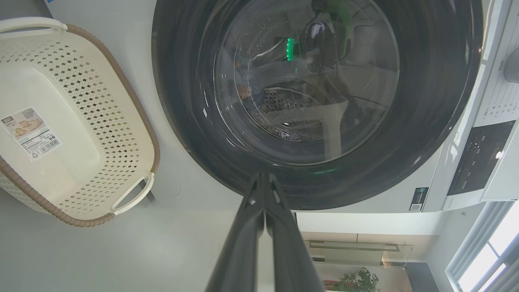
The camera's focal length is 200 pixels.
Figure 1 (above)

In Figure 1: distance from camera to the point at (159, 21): 274 mm
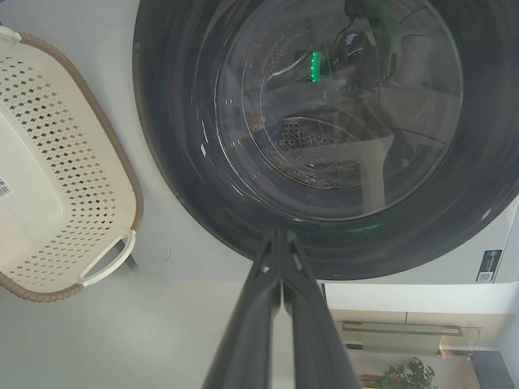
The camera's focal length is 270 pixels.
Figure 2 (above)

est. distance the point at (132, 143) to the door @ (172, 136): 101 mm
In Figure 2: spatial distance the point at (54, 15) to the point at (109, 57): 71 mm
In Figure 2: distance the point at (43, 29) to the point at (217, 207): 308 mm
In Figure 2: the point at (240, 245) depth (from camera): 408 mm
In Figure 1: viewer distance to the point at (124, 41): 331 mm
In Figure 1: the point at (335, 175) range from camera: 371 mm
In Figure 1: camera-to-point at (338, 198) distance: 371 mm
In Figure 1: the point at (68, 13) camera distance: 293 mm
